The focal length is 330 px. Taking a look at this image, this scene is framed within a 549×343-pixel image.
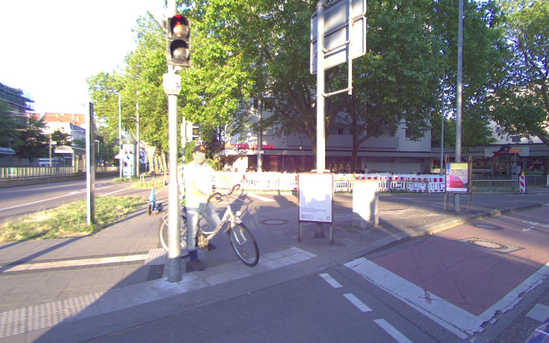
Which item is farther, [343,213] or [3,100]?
[3,100]

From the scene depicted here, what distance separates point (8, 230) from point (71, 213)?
93.2 inches

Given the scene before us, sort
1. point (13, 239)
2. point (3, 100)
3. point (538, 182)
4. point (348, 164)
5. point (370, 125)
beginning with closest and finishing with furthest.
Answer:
1. point (13, 239)
2. point (538, 182)
3. point (370, 125)
4. point (348, 164)
5. point (3, 100)

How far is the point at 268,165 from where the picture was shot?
43.0 metres

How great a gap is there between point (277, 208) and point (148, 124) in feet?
118

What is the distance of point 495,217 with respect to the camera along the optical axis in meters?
9.49

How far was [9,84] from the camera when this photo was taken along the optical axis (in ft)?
234

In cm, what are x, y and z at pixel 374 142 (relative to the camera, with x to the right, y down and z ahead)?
(1258, -352, 4066)

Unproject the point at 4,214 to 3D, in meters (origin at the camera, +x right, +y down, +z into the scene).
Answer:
(-8.43, 1.28, 10.48)

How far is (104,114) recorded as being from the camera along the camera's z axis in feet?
175

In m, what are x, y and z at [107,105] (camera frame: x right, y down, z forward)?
(-27.20, -10.39, 53.84)

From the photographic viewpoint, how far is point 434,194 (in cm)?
1885

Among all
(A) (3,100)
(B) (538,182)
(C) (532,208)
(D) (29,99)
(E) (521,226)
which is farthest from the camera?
(D) (29,99)

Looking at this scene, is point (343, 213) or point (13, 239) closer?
point (13, 239)

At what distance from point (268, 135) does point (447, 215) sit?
29628mm

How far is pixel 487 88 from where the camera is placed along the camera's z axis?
35.0m

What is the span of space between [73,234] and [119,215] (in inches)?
87.3

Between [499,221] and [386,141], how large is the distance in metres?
33.7

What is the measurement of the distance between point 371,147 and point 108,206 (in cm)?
3513

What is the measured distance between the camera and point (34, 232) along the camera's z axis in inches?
284

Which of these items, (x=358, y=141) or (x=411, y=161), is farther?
(x=411, y=161)

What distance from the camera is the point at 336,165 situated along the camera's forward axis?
39833mm

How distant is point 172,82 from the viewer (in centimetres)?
409
